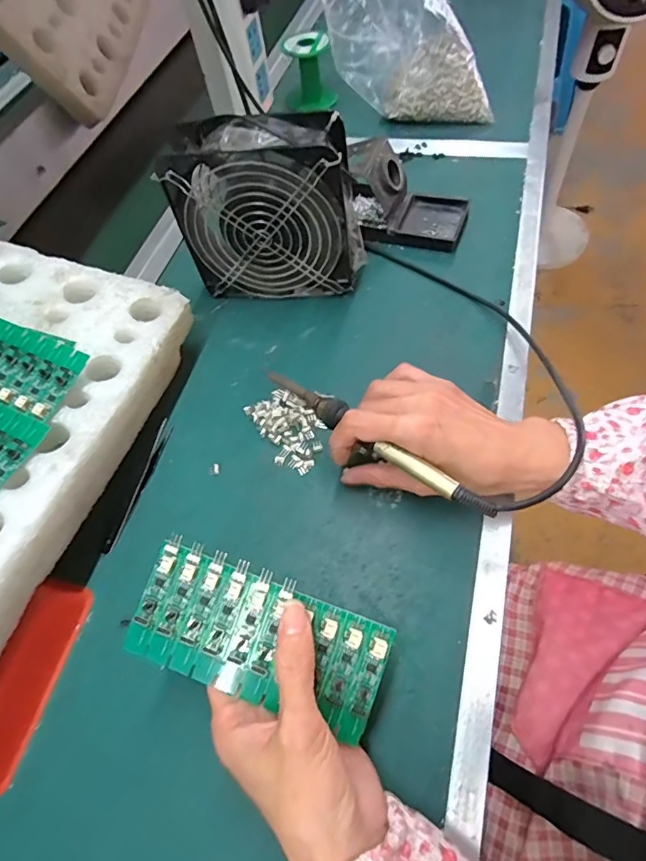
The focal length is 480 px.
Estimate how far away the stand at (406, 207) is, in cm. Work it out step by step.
Endpoints: (356, 202), (468, 203)
Physical size ≈ 11.3 cm
Apparent size = sqrt((468 - 356)^2 + (203 - 202)^2) = 112 px
Depth = focal length * physical size / apparent size = 480 * 11.3 / 112 = 48.4 cm
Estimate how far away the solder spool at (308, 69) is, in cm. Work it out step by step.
Endpoints: (304, 32), (315, 111)
Physical size ≈ 10.7 cm
Apparent size = sqrt((315 - 304)^2 + (111 - 32)^2) = 80 px
Depth = focal length * physical size / apparent size = 480 * 10.7 / 80 = 64.2 cm
